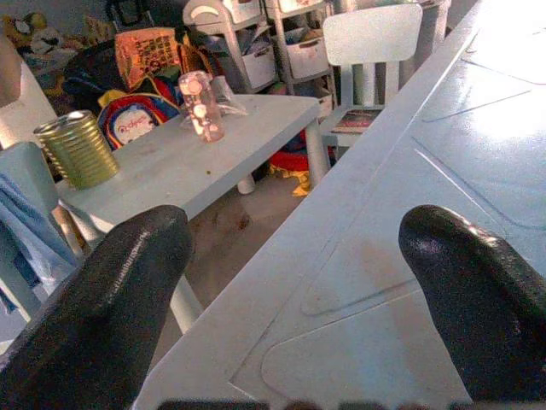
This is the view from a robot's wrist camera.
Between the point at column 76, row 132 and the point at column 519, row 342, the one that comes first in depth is the point at column 519, row 342.
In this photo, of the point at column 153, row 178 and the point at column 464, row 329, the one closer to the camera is the point at column 464, row 329.
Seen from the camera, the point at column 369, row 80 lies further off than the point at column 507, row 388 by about 1.249 m.
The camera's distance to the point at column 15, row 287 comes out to 0.766 m.
